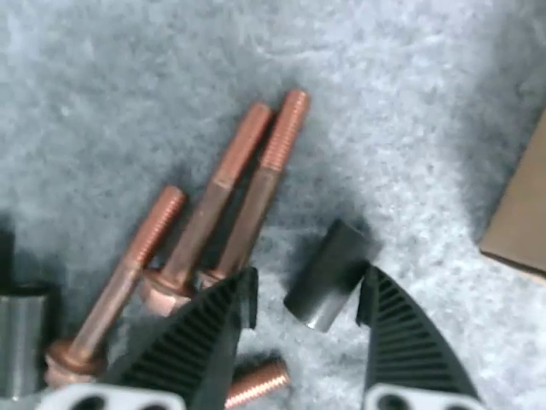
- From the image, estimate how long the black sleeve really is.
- 3.5 cm
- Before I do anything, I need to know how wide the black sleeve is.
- 1.7 cm
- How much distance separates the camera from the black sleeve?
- 12.5 cm
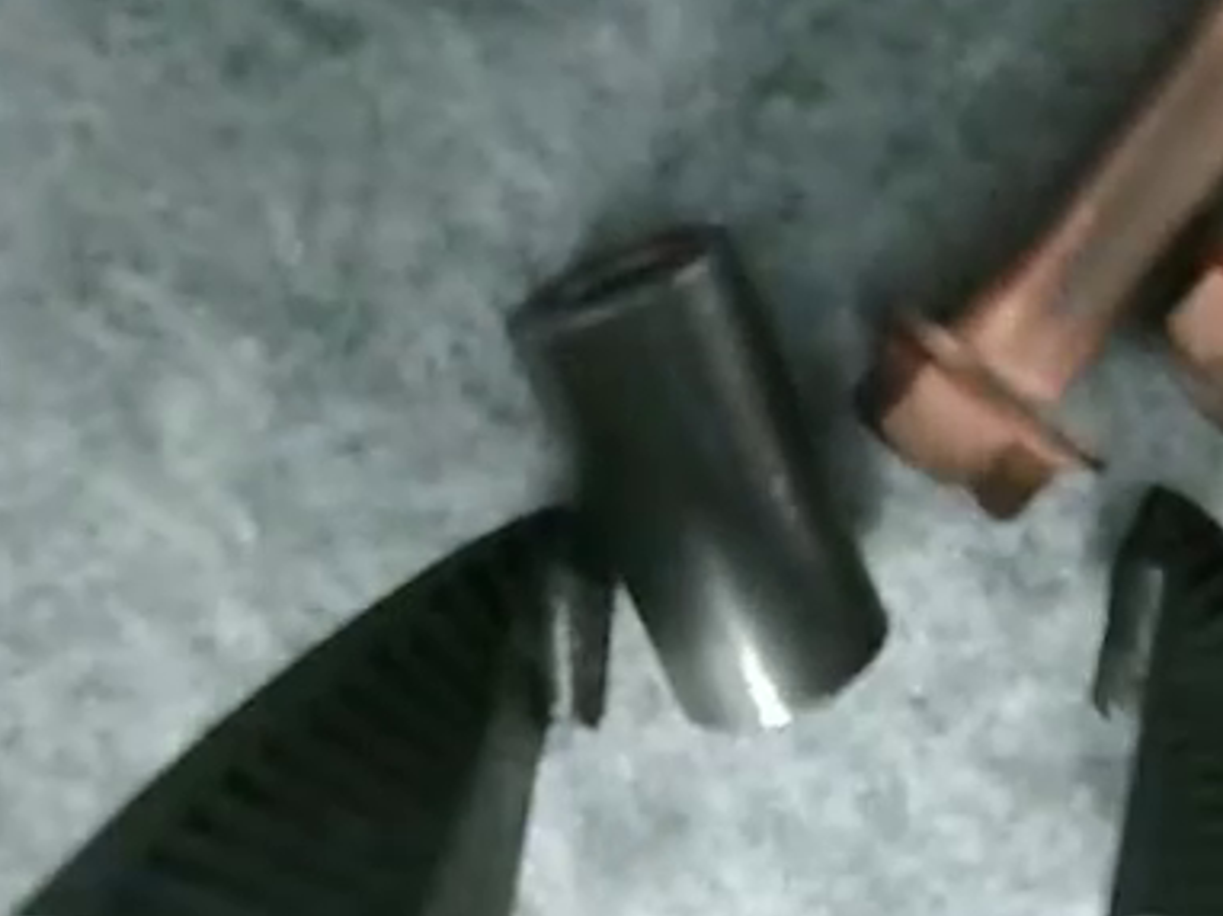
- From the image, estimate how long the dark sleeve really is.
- 3.7 cm
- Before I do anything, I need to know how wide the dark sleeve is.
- 1.8 cm
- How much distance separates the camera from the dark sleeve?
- 10.4 cm
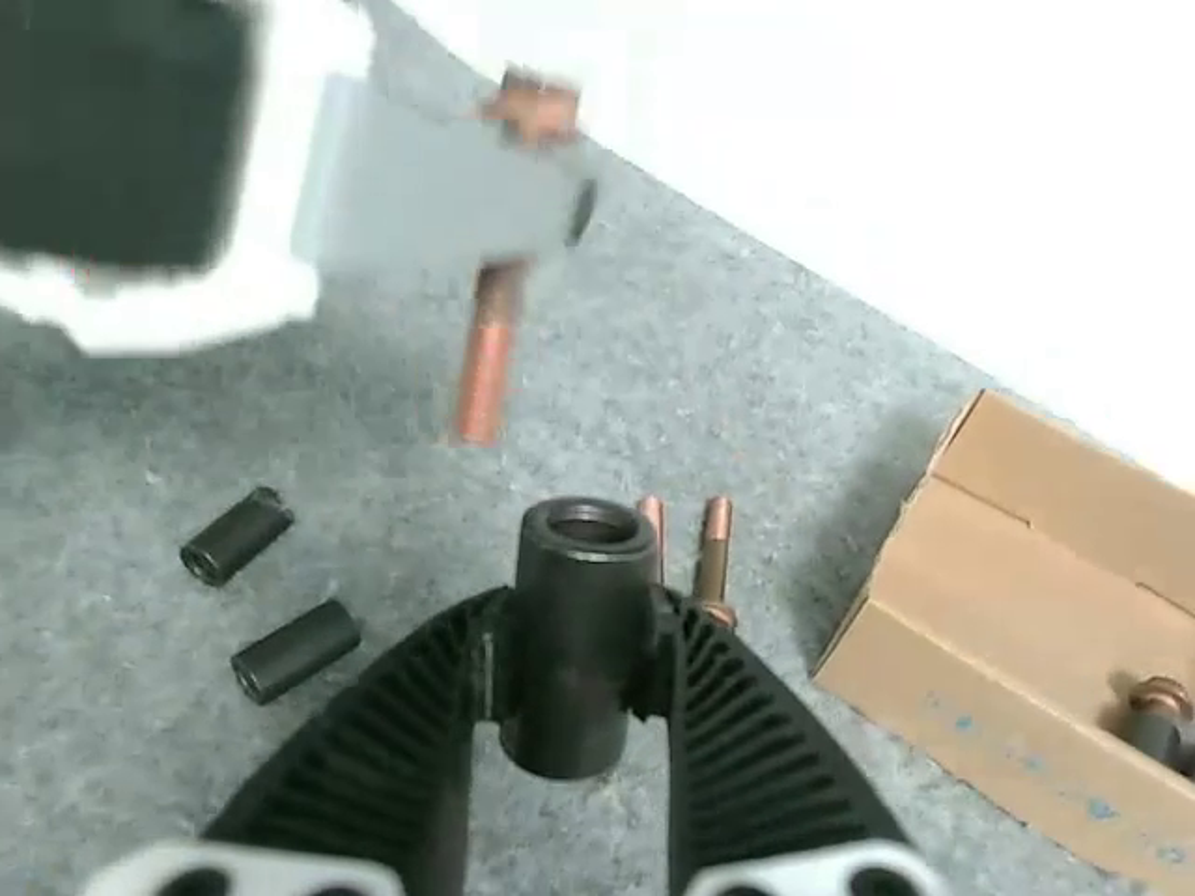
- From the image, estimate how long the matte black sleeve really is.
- 4.0 cm
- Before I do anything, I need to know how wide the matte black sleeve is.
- 2.0 cm
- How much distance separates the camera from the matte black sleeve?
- 11.0 cm
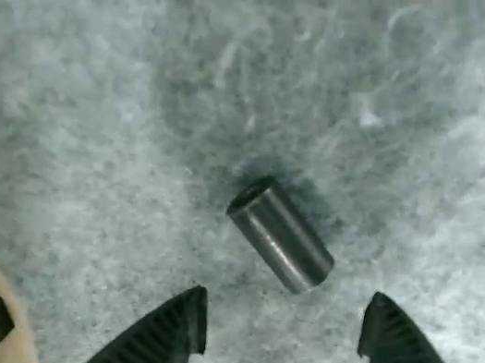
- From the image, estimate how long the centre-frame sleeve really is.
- 3.9 cm
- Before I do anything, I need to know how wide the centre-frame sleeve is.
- 1.9 cm
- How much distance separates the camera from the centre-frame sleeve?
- 13.3 cm
